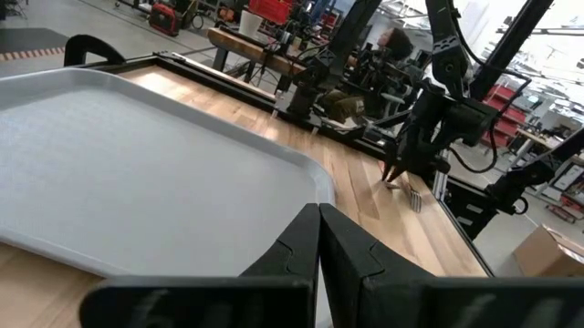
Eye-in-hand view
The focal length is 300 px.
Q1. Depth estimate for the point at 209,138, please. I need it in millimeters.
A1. 499 mm

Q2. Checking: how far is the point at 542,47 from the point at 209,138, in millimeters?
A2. 5592 mm

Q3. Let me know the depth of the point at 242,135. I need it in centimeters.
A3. 53.0 cm

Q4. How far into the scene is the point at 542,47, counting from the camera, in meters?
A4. 4.271 m

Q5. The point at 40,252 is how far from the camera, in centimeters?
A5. 20.7 cm

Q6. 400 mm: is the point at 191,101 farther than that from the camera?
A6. Yes

